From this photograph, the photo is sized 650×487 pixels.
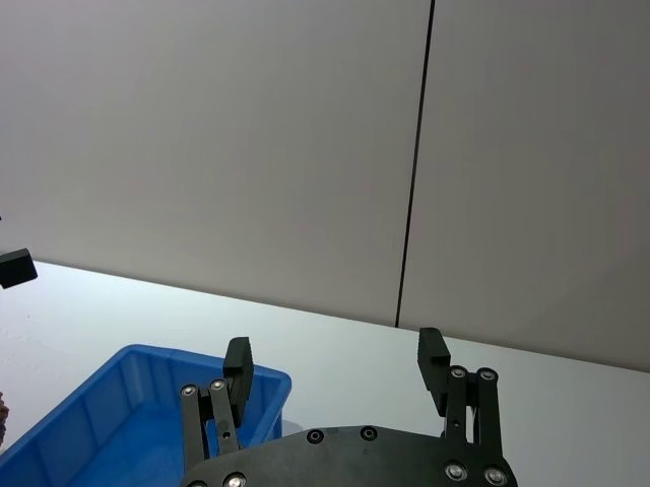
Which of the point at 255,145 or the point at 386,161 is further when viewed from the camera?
the point at 255,145

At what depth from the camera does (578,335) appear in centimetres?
50.4

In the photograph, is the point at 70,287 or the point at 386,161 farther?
the point at 70,287

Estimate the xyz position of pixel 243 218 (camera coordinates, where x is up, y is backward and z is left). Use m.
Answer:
(0.036, -0.570, 0.114)

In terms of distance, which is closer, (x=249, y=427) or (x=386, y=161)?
(x=249, y=427)

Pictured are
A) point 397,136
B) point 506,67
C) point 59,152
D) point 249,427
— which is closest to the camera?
point 249,427

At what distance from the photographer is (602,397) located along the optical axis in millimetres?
449

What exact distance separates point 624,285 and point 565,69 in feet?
0.844

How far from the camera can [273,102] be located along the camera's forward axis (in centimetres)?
49.8

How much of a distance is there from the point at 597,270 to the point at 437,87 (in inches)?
11.22

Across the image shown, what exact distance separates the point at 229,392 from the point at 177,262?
1.717 feet

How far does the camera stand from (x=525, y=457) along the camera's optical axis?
374mm

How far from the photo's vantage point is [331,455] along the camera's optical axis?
0.108 meters

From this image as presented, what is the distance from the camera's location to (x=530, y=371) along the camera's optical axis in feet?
1.595

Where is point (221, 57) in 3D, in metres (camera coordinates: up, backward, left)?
(0.232, -0.493, 0.126)

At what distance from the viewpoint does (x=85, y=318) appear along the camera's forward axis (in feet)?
1.829

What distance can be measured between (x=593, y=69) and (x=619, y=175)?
11.4 centimetres

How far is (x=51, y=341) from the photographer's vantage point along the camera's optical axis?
51.3 centimetres

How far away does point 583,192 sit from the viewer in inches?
17.40

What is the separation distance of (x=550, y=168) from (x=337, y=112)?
251 millimetres

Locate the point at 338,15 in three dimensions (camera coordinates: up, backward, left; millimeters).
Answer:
(255, -443, -17)

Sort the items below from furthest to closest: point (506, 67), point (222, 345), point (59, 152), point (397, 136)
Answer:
1. point (59, 152)
2. point (222, 345)
3. point (397, 136)
4. point (506, 67)

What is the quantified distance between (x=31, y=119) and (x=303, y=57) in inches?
17.26
